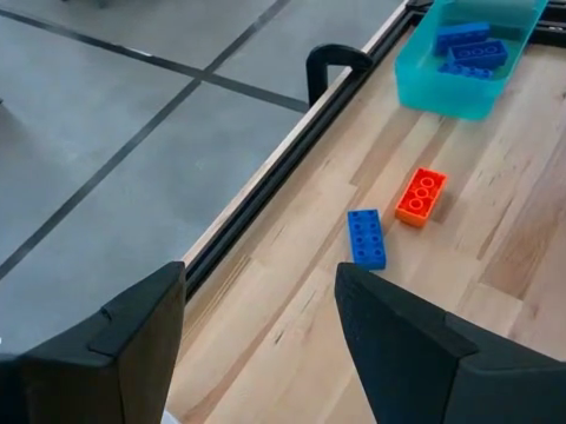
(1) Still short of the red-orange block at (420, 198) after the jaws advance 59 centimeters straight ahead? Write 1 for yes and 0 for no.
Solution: 0
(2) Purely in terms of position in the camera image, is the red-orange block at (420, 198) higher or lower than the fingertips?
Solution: higher
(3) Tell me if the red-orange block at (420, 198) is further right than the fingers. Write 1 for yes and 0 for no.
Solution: 1
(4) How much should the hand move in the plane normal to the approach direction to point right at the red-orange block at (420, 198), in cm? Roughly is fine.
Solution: right 19 centimeters, down 6 centimeters
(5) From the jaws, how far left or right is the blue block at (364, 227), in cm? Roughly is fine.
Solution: right 13 centimeters
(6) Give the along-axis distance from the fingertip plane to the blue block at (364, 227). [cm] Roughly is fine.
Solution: about 28 centimeters
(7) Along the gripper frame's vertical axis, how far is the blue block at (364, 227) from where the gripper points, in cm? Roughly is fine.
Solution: down 9 centimeters
